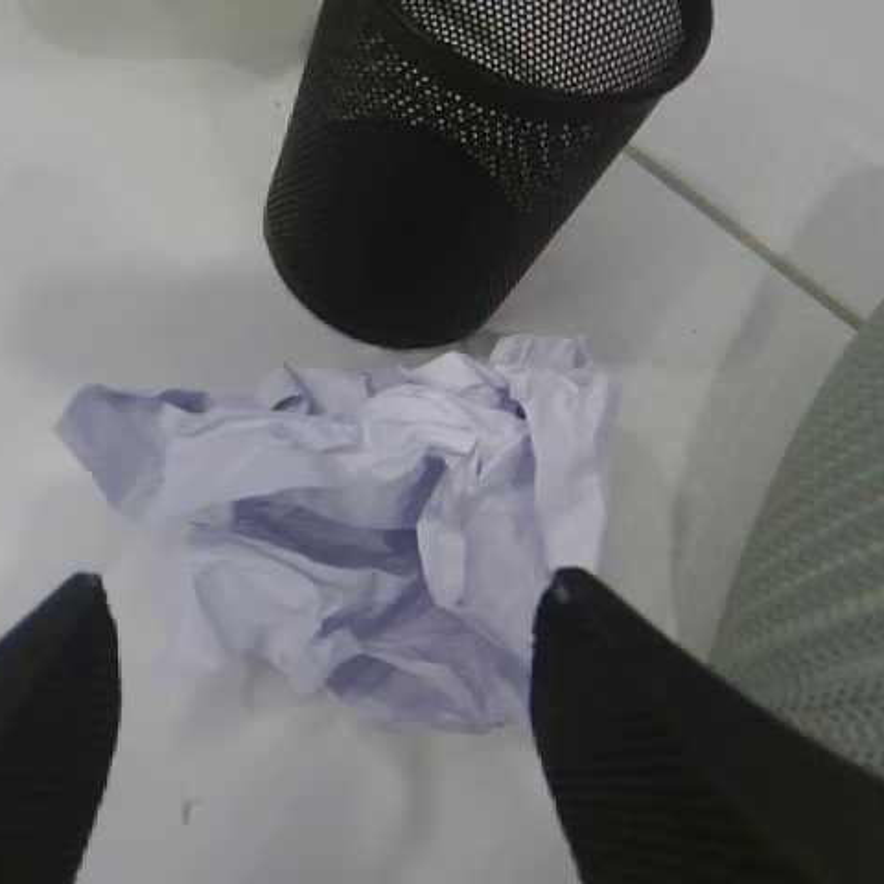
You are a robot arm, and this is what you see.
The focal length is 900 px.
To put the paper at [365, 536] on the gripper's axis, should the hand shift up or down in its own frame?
down
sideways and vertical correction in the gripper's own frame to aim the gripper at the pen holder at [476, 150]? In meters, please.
right 0.034 m and up 0.044 m
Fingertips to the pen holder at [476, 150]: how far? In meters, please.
0.109 m
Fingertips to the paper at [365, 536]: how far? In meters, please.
0.079 m
